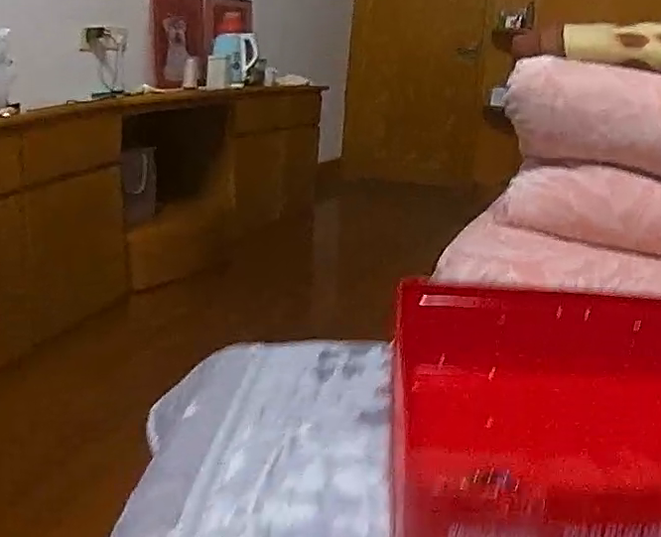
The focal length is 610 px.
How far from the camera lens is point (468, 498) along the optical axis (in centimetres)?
19.3

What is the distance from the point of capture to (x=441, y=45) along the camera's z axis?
3.77 m

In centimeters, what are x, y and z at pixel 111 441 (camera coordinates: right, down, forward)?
(-48.2, 33.3, 121.2)

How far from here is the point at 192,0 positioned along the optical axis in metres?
2.55

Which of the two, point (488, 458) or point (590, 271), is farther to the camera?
point (590, 271)

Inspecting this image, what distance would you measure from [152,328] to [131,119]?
78.7cm

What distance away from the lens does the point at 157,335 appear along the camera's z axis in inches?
66.29

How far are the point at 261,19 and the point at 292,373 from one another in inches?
119.70

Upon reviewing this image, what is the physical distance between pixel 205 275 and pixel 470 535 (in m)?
2.01

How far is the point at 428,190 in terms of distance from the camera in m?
3.78

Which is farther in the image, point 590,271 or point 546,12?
point 546,12

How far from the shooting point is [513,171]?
3.73 meters

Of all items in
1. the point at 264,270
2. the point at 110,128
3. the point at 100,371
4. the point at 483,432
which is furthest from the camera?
the point at 264,270

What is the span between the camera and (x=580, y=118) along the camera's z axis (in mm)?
912

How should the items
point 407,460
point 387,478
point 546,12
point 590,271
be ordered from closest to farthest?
point 407,460 → point 387,478 → point 590,271 → point 546,12

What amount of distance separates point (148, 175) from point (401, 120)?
2.42 meters

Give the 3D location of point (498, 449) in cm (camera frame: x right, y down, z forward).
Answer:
(9.7, 10.5, 33.4)

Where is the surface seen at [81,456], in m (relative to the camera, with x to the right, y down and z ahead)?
(-0.535, 0.347, 1.157)

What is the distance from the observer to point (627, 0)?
9.275 ft

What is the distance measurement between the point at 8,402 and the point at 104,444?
0.38 m

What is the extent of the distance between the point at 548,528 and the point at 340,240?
2.42 m

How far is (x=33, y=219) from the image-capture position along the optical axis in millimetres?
1484
